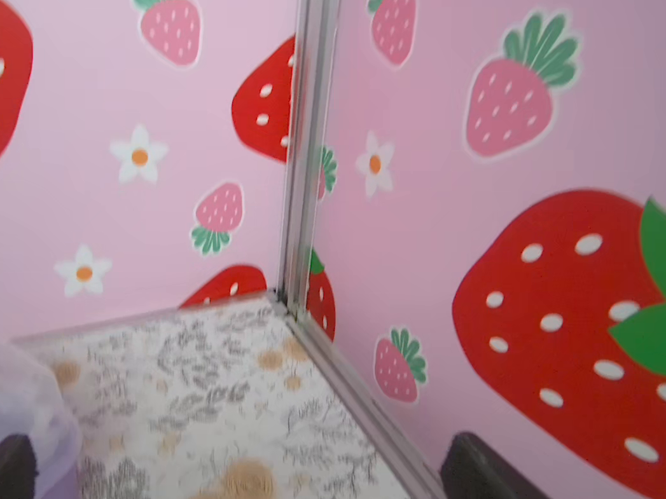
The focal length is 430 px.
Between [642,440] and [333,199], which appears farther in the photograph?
[333,199]

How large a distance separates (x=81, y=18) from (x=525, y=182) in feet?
1.342

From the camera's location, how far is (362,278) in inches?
19.68

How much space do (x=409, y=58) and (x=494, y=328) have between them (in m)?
0.221

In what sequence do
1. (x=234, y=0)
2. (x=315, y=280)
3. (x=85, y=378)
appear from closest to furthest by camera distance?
(x=85, y=378), (x=234, y=0), (x=315, y=280)

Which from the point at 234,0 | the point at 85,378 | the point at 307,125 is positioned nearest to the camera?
the point at 85,378

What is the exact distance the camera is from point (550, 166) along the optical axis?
0.308m

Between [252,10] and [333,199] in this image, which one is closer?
[252,10]

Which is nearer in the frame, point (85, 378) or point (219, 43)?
point (85, 378)

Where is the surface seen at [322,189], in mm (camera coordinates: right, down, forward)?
(-18, -71, 543)

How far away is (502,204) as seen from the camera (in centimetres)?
34.1

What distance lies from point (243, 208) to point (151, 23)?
0.237 metres

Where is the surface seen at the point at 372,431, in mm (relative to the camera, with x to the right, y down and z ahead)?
(30, 155, 420)

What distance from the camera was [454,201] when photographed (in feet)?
1.231

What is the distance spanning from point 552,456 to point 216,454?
24.6cm

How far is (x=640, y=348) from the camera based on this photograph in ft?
0.943

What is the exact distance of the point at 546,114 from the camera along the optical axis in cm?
30.5

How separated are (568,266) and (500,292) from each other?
54mm

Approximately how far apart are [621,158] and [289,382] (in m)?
0.317

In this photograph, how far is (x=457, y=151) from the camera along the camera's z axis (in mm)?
366

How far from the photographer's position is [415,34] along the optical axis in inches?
15.05

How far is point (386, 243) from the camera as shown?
457 millimetres

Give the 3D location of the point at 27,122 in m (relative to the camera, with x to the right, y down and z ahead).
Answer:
(-0.309, -0.120, 0.372)
